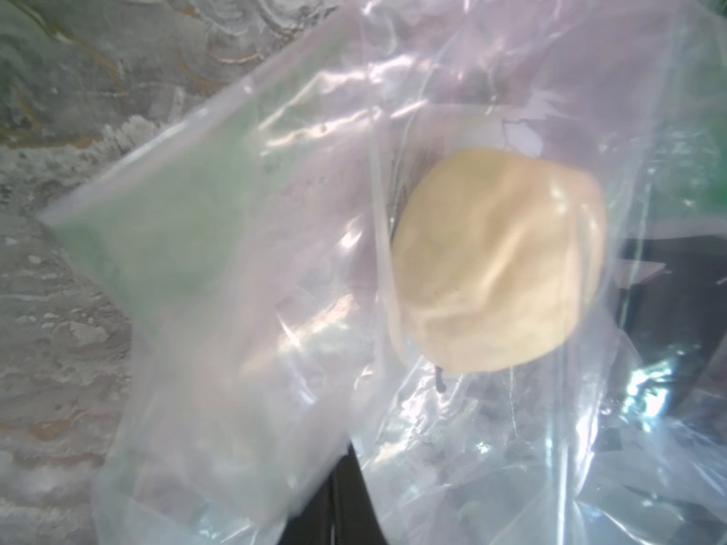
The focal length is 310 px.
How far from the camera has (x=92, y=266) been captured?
89mm

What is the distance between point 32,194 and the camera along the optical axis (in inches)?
3.08

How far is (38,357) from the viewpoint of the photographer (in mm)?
87

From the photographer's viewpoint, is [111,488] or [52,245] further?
[111,488]

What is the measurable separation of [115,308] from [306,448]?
8.9cm

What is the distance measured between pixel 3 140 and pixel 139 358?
71 millimetres

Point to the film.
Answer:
(262,391)

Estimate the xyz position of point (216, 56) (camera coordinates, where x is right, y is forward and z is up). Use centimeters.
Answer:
(-4.8, 9.4, 6.6)

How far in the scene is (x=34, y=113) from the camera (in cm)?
7.5

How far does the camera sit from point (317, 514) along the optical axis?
0.206ft

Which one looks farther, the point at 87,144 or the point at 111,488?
the point at 111,488

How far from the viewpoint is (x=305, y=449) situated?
125 millimetres

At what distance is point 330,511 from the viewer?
6.5 cm

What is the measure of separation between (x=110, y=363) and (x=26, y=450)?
1.43 inches

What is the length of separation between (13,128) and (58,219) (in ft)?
0.079

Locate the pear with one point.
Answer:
(499, 259)

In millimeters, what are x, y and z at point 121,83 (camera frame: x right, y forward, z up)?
(-72, 83, 53)

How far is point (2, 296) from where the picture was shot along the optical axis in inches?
3.13
